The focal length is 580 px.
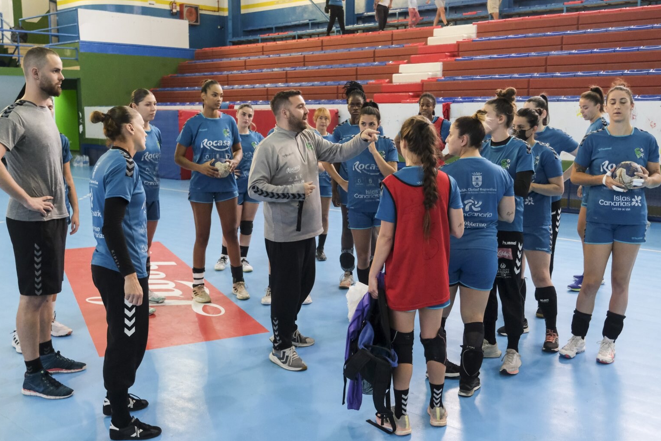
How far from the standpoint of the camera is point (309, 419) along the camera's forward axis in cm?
329

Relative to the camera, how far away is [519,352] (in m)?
4.18

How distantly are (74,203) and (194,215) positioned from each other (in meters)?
1.30

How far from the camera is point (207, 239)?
5.20 meters

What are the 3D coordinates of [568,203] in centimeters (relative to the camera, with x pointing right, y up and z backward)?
(402, 29, -983)

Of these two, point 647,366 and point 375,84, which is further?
point 375,84

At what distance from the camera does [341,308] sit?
526 centimetres

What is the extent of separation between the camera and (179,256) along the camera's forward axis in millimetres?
6984

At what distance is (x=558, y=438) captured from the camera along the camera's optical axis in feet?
10.1

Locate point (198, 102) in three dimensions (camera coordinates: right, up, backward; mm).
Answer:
(-3923, 3508, -17339)

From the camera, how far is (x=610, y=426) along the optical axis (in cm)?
319

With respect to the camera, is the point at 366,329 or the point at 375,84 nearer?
the point at 366,329

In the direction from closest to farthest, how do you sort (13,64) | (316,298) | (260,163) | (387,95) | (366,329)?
(366,329) → (260,163) → (316,298) → (387,95) → (13,64)

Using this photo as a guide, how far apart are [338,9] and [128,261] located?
16.4 metres

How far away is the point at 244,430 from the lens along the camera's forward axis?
125 inches

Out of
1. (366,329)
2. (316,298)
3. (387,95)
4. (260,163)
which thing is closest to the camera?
(366,329)

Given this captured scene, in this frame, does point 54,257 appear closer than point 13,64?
Yes

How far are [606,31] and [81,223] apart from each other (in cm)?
1028

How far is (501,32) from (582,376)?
1152 cm

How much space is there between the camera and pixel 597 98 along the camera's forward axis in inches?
186

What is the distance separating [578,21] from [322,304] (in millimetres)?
10098

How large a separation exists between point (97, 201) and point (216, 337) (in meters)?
1.94

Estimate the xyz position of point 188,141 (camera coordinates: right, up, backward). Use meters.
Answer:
(-1.27, 0.71, -5.20)
